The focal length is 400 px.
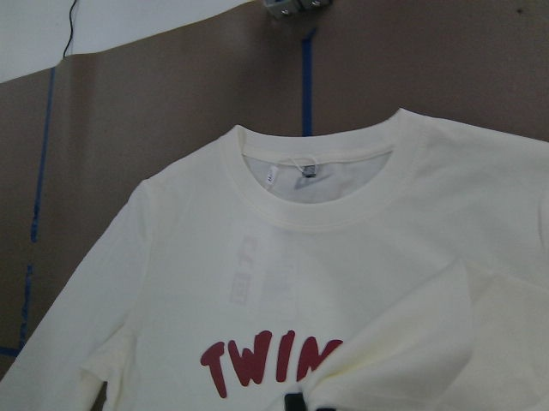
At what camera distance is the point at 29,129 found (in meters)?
0.614

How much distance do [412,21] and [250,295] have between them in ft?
0.999

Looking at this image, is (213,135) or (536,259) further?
(213,135)

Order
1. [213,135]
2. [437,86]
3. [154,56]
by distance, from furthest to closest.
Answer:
1. [154,56]
2. [213,135]
3. [437,86]

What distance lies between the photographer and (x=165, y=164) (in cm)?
47.8

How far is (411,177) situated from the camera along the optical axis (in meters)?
0.347

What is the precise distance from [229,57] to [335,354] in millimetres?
378

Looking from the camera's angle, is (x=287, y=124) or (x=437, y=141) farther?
(x=287, y=124)

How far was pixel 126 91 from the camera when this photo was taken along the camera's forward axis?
0.534 m

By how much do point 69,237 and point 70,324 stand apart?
116mm

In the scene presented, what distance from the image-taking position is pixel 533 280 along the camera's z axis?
292 millimetres

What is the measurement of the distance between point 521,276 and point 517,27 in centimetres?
21.0

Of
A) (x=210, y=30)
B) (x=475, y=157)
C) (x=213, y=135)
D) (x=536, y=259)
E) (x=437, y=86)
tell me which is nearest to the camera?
(x=536, y=259)

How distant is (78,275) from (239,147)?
25.9cm

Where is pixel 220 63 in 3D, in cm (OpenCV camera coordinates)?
(-6.5, -16.7, 47.1)

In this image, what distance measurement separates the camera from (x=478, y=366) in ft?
0.901

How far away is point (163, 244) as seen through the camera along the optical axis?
0.448 metres

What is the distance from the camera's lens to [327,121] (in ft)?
1.300

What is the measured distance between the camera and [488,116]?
0.333m

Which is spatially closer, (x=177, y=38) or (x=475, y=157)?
(x=475, y=157)

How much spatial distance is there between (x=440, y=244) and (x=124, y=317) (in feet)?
1.117

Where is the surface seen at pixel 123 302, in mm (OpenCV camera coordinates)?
(-174, 112, 452)

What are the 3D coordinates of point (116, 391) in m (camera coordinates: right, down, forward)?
(-0.170, 0.201, 0.422)
